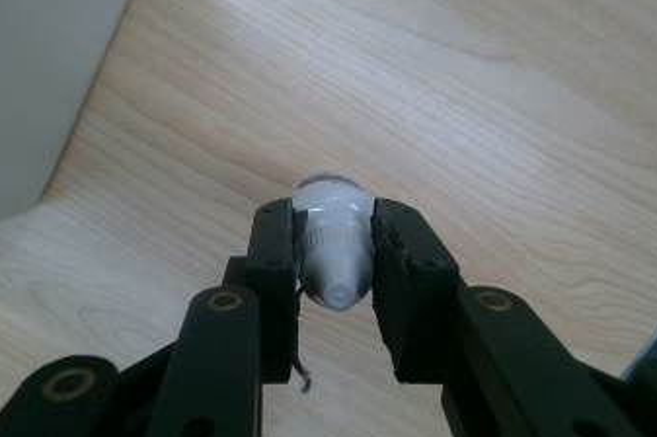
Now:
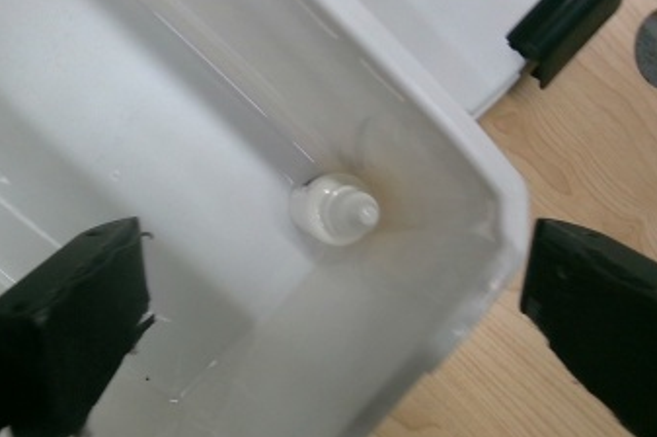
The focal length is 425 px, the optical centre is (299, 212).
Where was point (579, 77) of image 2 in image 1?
out of view
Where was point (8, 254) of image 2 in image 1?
out of view
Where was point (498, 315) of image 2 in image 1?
[363, 27]
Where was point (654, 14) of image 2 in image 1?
out of view
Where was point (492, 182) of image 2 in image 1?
moved
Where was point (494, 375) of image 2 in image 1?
[376, 104]
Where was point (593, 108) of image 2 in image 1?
out of view
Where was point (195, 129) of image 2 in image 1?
out of view
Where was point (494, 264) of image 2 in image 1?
moved
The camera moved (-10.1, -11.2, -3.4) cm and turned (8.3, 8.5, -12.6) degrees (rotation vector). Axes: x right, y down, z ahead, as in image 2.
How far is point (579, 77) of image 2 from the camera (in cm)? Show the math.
Match in image 1: out of view, so can't triangulate
Estimated depth ≈ 24.4 cm
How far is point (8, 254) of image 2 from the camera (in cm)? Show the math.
Match in image 1: out of view, so can't triangulate
Estimated depth ≈ 21.2 cm
